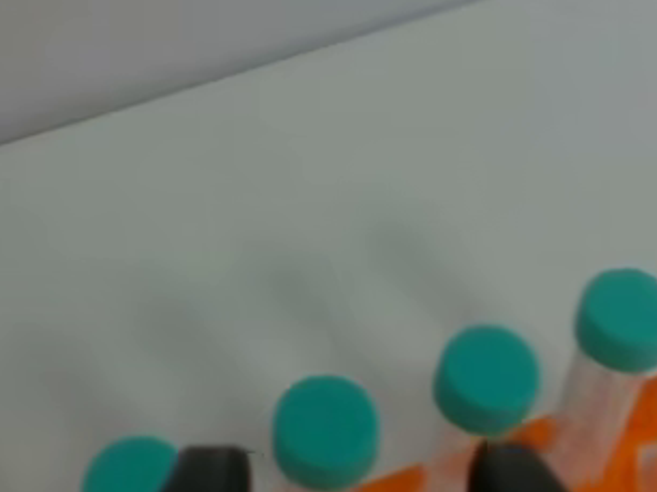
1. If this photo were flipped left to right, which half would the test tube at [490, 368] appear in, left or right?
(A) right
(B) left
B
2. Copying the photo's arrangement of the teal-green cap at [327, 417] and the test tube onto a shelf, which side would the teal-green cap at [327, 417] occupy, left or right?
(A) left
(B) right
A
